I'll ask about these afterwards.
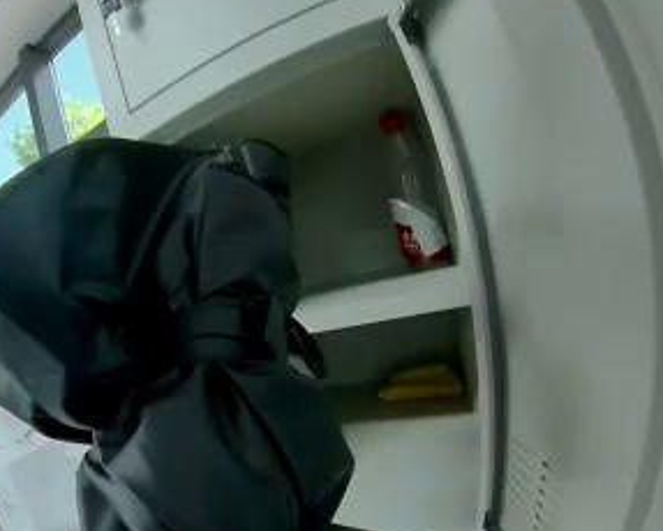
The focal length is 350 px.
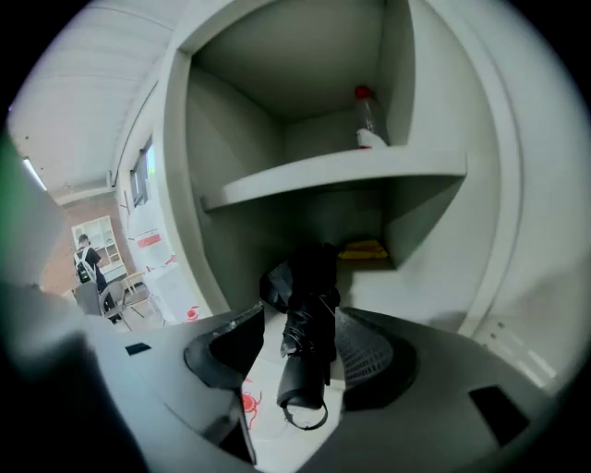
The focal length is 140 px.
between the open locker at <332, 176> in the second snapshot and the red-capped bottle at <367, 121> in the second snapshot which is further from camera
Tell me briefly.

The red-capped bottle lies farther out.

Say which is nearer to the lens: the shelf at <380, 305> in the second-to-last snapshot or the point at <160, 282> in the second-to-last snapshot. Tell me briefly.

The point at <160, 282> in the second-to-last snapshot is closer to the camera.

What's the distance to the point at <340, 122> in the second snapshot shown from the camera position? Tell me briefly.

That's 33.4 centimeters.

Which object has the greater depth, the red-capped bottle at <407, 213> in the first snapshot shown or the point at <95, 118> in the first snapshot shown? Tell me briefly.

The point at <95, 118> in the first snapshot shown is more distant.

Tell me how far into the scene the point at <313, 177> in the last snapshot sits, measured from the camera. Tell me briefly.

Close to 10.8 centimeters.

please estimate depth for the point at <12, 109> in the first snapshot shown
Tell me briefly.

Somewhere near 138.7 centimeters.

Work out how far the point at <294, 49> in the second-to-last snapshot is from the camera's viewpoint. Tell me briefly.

Roughly 28.7 centimeters.

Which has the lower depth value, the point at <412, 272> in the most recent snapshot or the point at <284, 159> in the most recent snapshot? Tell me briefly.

The point at <412, 272> in the most recent snapshot is nearer.

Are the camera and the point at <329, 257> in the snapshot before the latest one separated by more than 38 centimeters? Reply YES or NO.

YES

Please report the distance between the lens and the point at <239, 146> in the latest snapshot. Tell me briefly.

Around 23.4 centimeters.

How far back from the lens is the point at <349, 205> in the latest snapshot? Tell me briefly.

About 43.2 centimeters.

